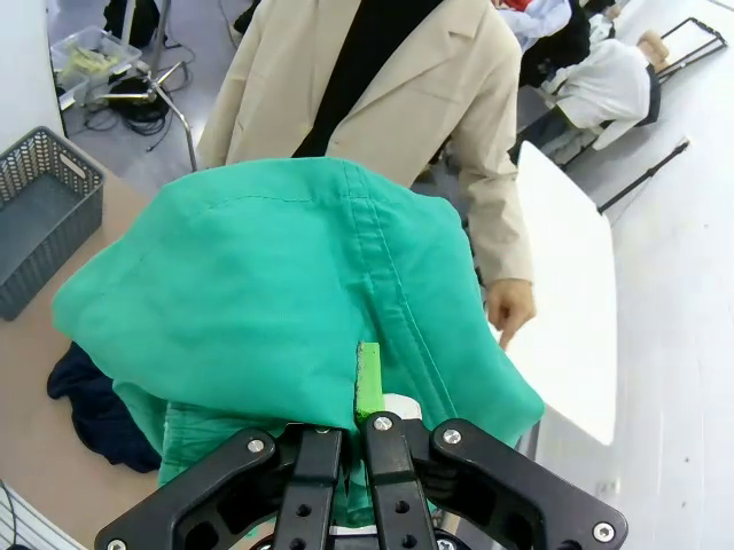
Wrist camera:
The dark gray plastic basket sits 65 centimetres from the camera.
